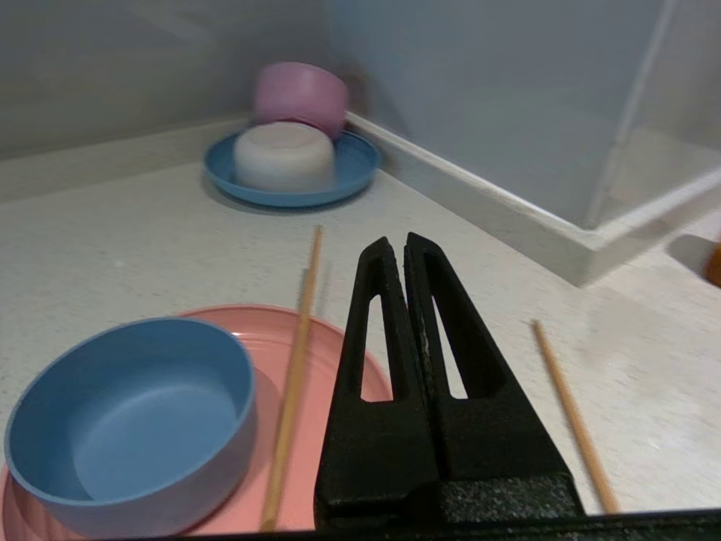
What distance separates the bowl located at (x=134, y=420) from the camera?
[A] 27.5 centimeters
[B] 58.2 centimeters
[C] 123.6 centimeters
A
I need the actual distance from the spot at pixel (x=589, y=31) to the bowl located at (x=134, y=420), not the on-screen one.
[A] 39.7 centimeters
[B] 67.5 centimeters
A
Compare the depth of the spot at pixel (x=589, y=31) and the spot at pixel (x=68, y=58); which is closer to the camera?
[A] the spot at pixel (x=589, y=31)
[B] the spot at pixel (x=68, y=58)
A
